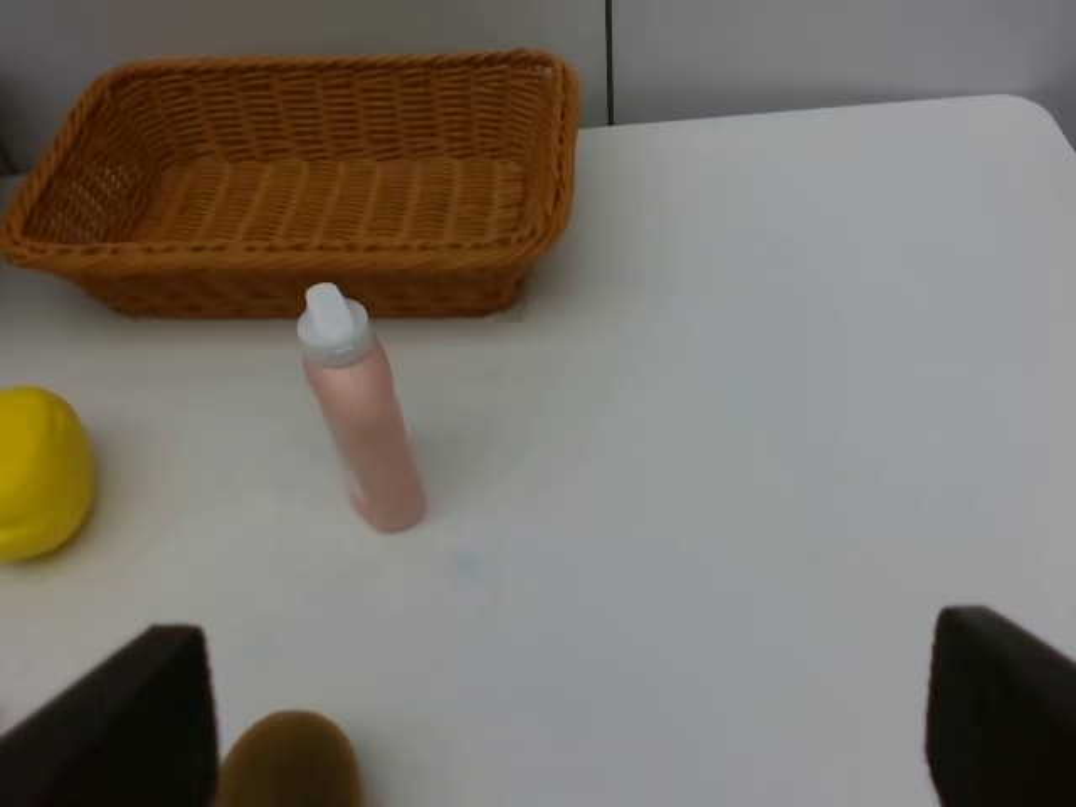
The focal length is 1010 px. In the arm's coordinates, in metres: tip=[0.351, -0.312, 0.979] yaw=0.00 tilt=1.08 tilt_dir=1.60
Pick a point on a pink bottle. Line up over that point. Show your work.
Pink bottle: pixel (363, 411)
Where the gripper would land: below the image
Error right in the image: about -0.083 m
Error up in the image: about 0.205 m
Image right, in the arm's axes = (cos(yaw), sin(yaw)) = (cos(0.00), sin(0.00)) = (1.000, 0.000)
Image up, in the arm's axes = (-sin(yaw), cos(yaw)) = (0.000, 1.000)
Move = error right * image right + error up * image up = -0.083 * (1.000, 0.000) + 0.205 * (0.000, 1.000) = (-0.083, 0.205) m
Target = tip + move = (0.351, -0.312) + (-0.083, 0.205) = (0.268, -0.107) m
Distance to move = sqrt((-0.083)^2 + 0.205^2) = 0.221 m
Lined up before moving (within 0.02 m)? 0.221 >= 0.02, so no
